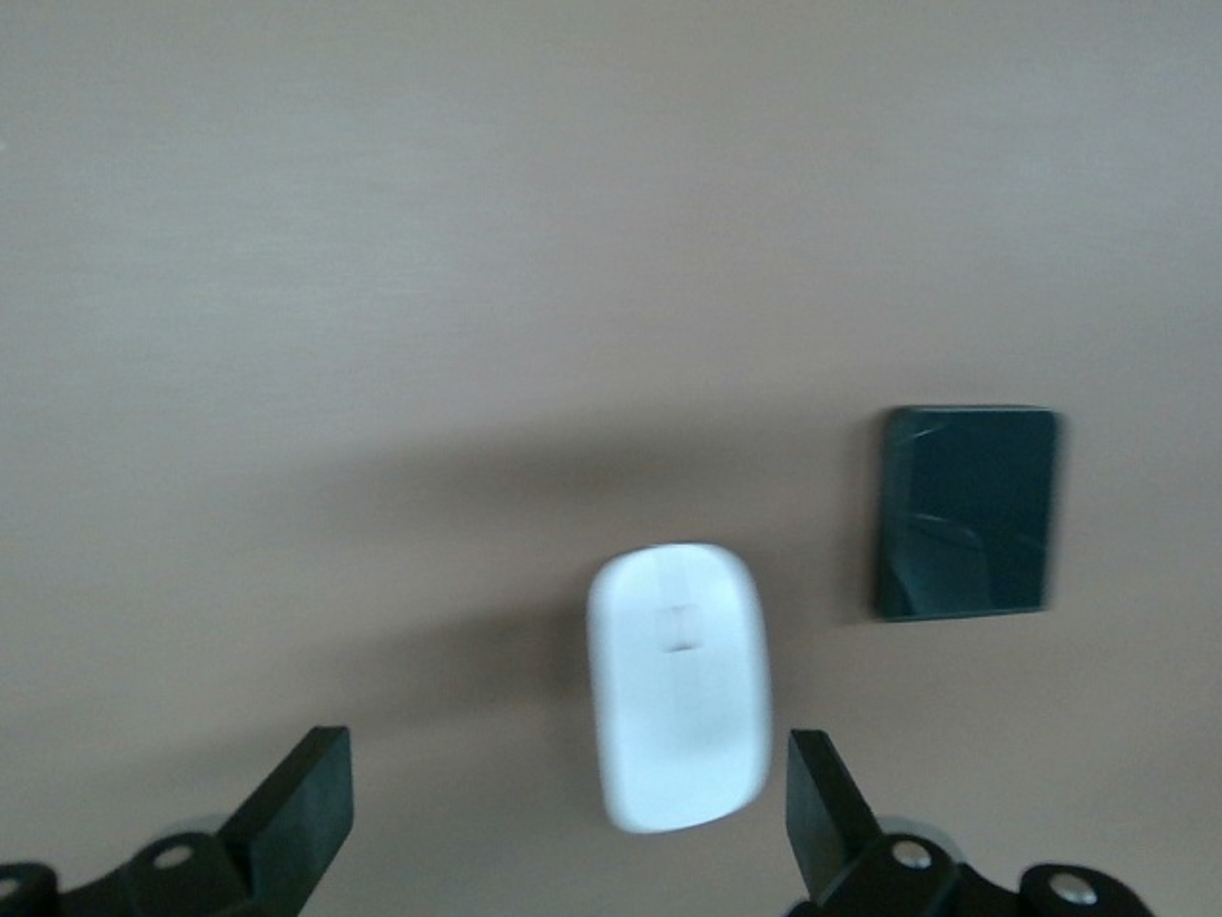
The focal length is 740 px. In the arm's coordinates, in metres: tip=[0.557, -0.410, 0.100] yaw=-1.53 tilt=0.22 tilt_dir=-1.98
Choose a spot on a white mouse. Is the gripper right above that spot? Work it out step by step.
White mouse: pixel (676, 621)
Where the gripper would land: (528, 582)
Gap right in the picture ≈ 0.052 m
Gap up in the picture ≈ -0.015 m
Picture right, in the arm's axes = (cos(yaw), sin(yaw)) = (cos(-1.53), sin(-1.53)) = (0.041, -0.999)
Picture up, in the arm's axes = (-sin(yaw), cos(yaw)) = (0.999, 0.041)
Move = gap right × picture right + gap up × picture up = 0.052 × (0.041, -0.999) + (-0.015) × (0.999, 0.041) = (-0.013, -0.053) m
Target = tip + move = (0.557, -0.410) + (-0.013, -0.053) = (0.544, -0.463) m
Length of the move = √((-0.013)² + (-0.053)²) = 0.055 m
Lined up (within 0.02 m)? 0.055 ≥ 0.02, so no
